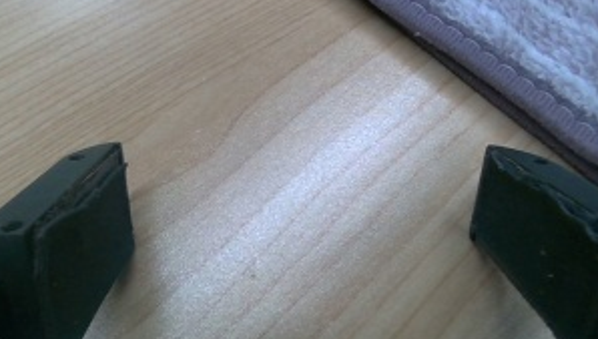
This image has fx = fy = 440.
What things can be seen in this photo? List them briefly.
Wood-grain surface, fuzzy purple-grey fabric, two dark gripper fingers
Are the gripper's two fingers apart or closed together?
Apart
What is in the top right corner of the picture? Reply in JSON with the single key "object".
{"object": "fuzzy purple-grey fabric with a stitched edge"}
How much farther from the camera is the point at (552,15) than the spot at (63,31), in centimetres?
Roughly 2.1cm.
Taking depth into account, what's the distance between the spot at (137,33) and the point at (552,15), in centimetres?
Around 13.5cm.
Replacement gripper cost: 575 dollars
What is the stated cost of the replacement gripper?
The replacement gripper costs 575 dollars.
